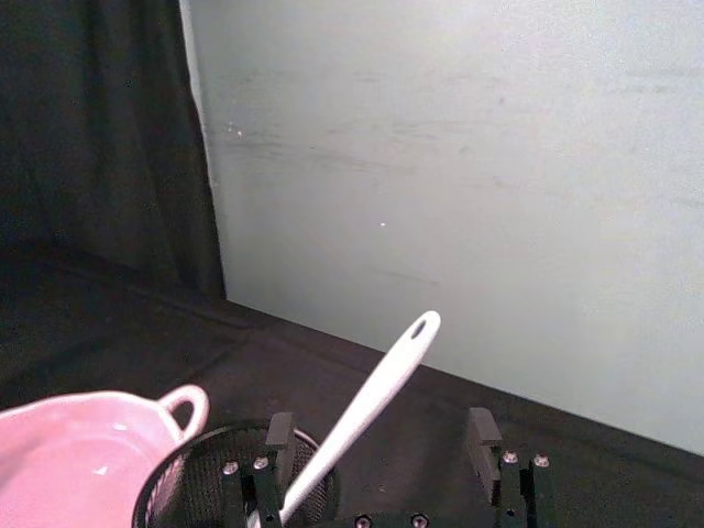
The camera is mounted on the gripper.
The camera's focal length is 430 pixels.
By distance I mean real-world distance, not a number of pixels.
Straight-line distance, the spot at (x=151, y=462) to the spot at (x=581, y=341): 24.0 in.
The camera's distance to the spot at (x=276, y=58) is greater than its distance to the spot at (x=151, y=462) by 18.0 in.
Judging by eye, the spot at (x=581, y=341) is 26.0 in from the camera.
The spot at (x=94, y=64) sits 30.5 in from the camera.
The picture puts the spot at (x=37, y=301) at a depth of 23.0 in.
The spot at (x=662, y=411) lies at roughly 25.1 in from the camera.
Going straight from the spot at (x=662, y=411) to the spot at (x=94, y=64) covers 43.4 in.
The spot at (x=264, y=263) has a depth from the camera of 37.5 in.
